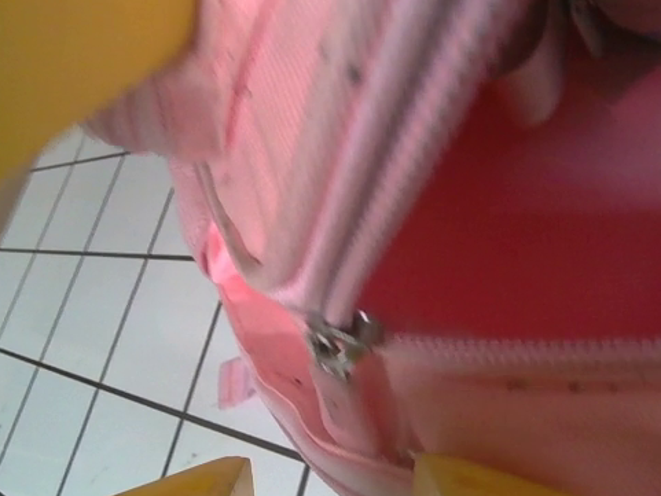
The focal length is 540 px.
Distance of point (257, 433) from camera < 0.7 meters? Yes
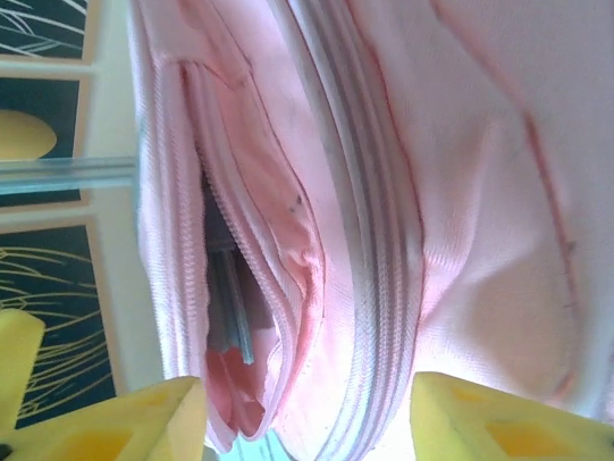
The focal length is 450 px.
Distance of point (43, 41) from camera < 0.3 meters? No
